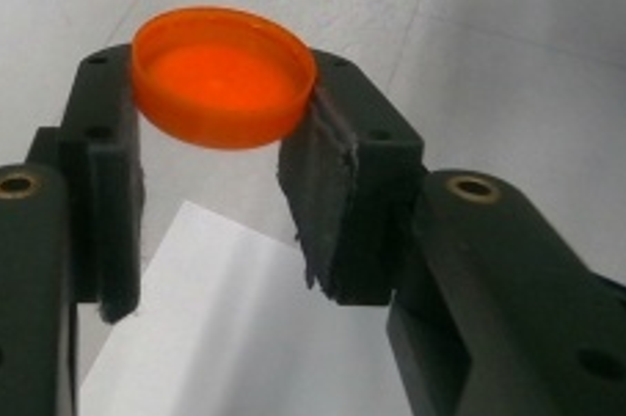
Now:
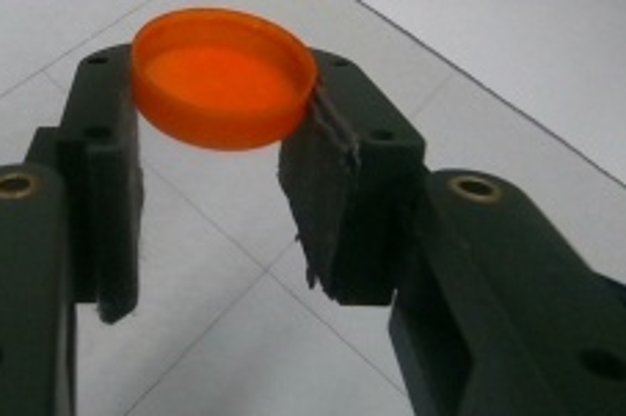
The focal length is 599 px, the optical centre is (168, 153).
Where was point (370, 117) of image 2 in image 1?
on the gripper
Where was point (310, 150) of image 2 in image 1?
on the gripper
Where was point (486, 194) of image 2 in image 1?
on the gripper
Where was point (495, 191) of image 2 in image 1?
on the gripper
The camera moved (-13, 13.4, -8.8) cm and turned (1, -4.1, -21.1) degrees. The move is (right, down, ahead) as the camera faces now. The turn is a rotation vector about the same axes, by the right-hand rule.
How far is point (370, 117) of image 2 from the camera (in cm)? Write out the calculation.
Same point in image 1: it moves with the camera, so can't triangulate
Depth by eye ≈ 8.8 cm
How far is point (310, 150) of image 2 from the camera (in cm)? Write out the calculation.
Same point in image 1: it moves with the camera, so can't triangulate
Depth by eye ≈ 9.8 cm
